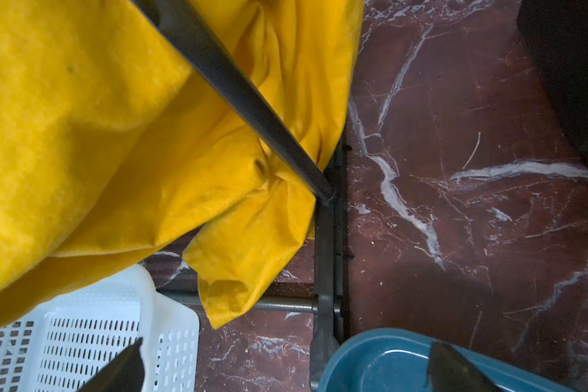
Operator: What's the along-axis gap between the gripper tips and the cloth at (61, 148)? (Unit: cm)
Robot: 3.1
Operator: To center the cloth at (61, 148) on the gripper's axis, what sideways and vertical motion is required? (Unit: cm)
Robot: left by 7.7, then up by 5.7
